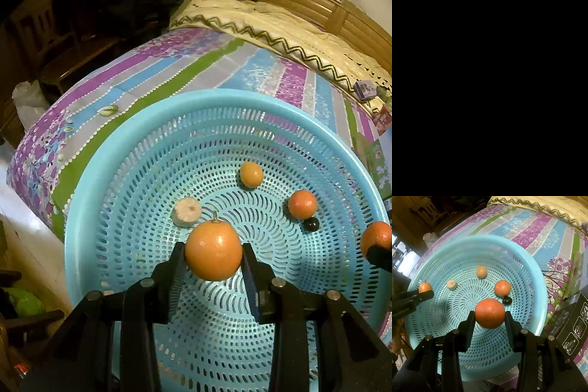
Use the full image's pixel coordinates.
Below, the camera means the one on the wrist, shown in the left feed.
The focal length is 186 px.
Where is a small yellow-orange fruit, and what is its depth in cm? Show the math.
Pixel: (251, 173)
Edge pixels: (251, 162), (251, 188)
Size in the image = 188 − 162 = 26 px
True size ≈ 3.7 cm
Distance from the camera = focal length × true size / size in the image = 186 × 3.7 / 26 = 26.5 cm
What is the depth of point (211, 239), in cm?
9.7
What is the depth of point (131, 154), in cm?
15.2
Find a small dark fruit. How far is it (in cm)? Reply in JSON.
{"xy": [311, 223], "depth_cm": 25.0}
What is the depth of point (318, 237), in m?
0.254
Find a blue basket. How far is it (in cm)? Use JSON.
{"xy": [102, 169], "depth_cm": 12.5}
